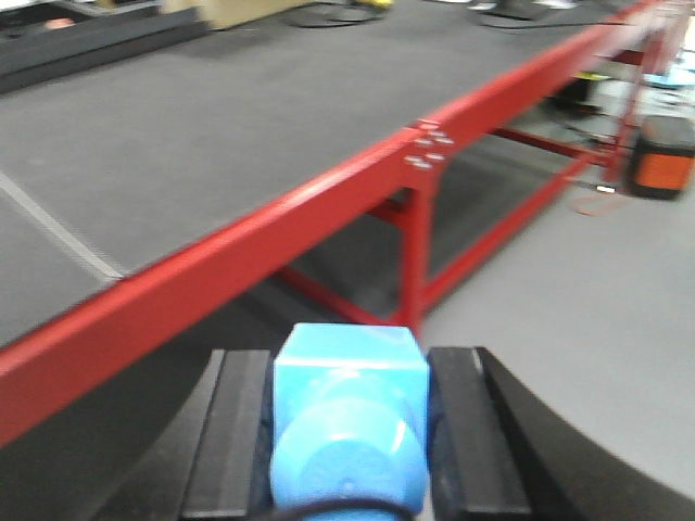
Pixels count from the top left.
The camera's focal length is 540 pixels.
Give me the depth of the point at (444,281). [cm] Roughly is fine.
169 cm

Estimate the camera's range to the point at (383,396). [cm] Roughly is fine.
10 cm

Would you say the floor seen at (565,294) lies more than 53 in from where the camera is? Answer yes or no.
yes

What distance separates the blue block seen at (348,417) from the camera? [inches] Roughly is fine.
4 in

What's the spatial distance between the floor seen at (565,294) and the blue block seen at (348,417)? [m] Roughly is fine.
1.82 m

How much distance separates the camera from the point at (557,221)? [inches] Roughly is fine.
83 in

